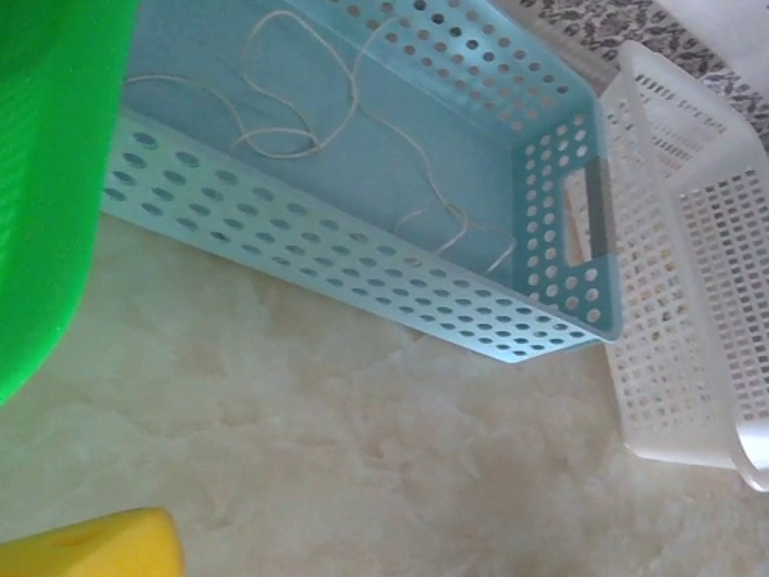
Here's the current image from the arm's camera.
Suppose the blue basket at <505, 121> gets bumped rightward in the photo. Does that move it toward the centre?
no
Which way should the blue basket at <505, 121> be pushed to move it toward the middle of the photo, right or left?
left
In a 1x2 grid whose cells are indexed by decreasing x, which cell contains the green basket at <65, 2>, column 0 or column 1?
column 1
